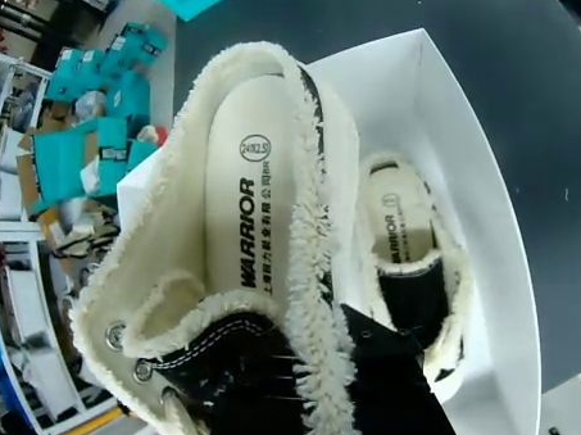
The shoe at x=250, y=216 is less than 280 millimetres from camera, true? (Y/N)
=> Y
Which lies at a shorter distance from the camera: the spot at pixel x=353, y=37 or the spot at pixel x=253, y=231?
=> spot at pixel x=253, y=231
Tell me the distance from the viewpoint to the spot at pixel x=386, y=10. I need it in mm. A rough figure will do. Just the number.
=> 272
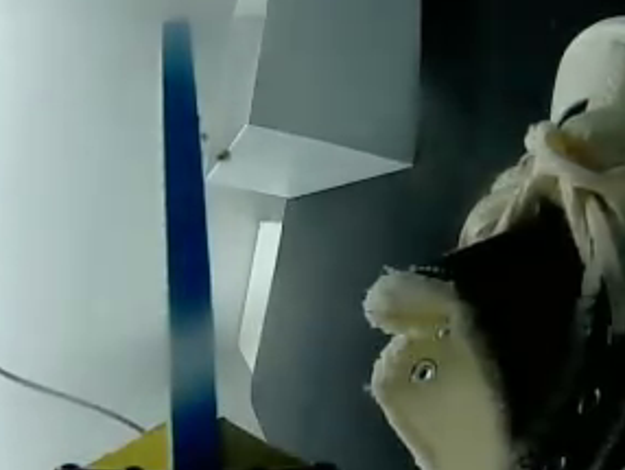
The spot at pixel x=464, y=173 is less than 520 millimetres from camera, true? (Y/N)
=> Y
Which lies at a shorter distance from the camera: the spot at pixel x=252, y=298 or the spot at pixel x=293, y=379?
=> spot at pixel x=293, y=379
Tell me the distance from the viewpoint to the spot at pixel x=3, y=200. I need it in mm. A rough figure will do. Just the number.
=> 1351
